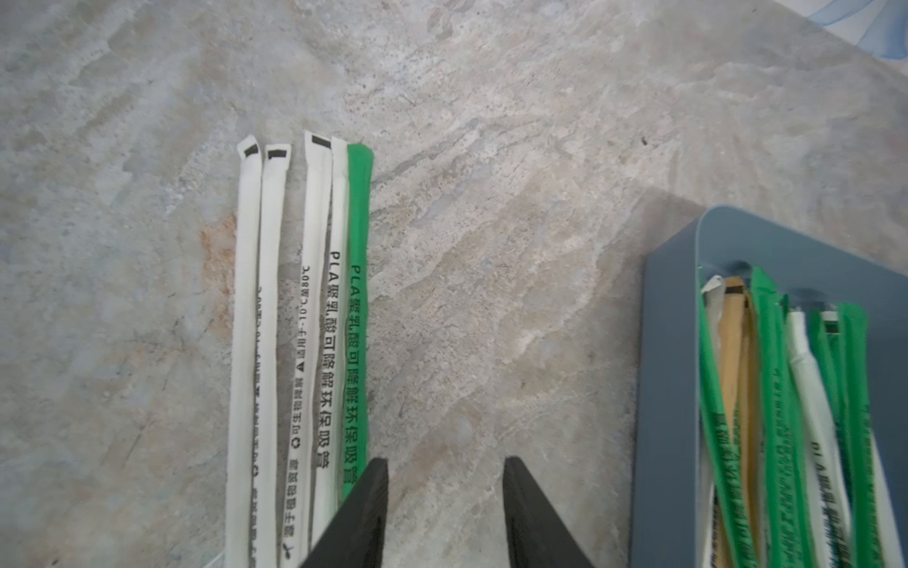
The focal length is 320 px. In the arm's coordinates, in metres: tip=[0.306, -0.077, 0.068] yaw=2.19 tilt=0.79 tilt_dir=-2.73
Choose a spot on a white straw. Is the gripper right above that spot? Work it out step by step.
White straw: at (250, 156)
Going straight down, the gripper lands at: (422, 441)
Gap right in the picture ≈ -0.092 m
Gap up in the picture ≈ 0.127 m
Picture right, in the arm's axes = (cos(yaw), sin(yaw)) = (cos(2.19), sin(2.19)) = (-0.580, 0.814)
Picture up, in the arm's axes = (-sin(yaw), cos(yaw)) = (-0.814, -0.580)
Move = gap right · picture right + gap up · picture up = -0.092 · (-0.580, 0.814) + 0.127 · (-0.814, -0.580) = (-0.050, -0.149) m
Goal = tip + move = (0.306, -0.077) + (-0.050, -0.149) = (0.256, -0.226) m
Distance to move = √((-0.050)² + (-0.149)²) = 0.157 m
Lined up (within 0.02 m)? 0.157 ≥ 0.02, so no
